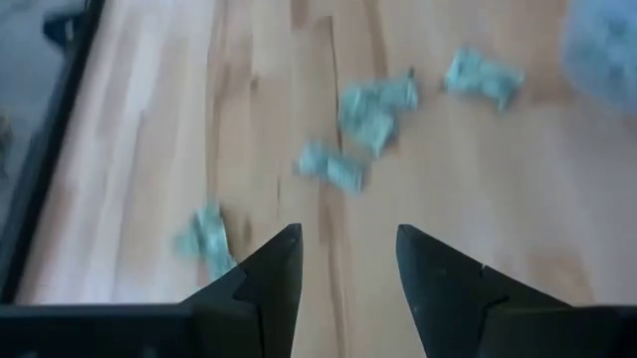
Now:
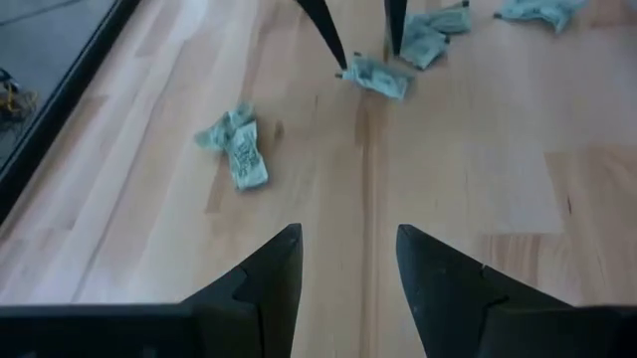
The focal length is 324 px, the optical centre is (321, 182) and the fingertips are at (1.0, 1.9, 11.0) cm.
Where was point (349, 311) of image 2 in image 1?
out of view
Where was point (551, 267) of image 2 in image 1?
out of view
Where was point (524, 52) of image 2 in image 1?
[471, 129]
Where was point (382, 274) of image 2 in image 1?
out of view
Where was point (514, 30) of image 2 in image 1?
[459, 105]
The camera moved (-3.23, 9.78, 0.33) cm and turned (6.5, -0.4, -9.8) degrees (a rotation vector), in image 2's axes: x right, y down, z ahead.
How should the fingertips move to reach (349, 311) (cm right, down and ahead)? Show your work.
Same point in image 1: out of view, so can't triangulate
Depth ≈ 17.0 cm
Right of the camera = (x - centre x) * depth / focal length = (349 - 321) * 17.0 / 324 = 1.5 cm
Down from the camera = (y - centre y) * depth / focal length = (311 - 182) * 17.0 / 324 = 6.8 cm
From the fingertips = (right, down, depth) - fingertips = (1.5, 6.8, 17.0) - (1.0, 1.9, 11.0) = (0.5, 4.9, 6.0) cm
If I closed now, would that point be between the fingertips? no
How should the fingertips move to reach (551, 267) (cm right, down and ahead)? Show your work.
Same point in image 1: out of view, so can't triangulate
Depth ≈ 15.2 cm
Right of the camera ≈ 11.0 cm
Down from the camera ≈ 4.1 cm
From the fingertips = (right, down, depth) - fingertips = (11.0, 4.1, 15.2) - (1.0, 1.9, 11.0) = (10.0, 2.2, 4.2) cm
If I closed now, would that point be between the fingertips? no
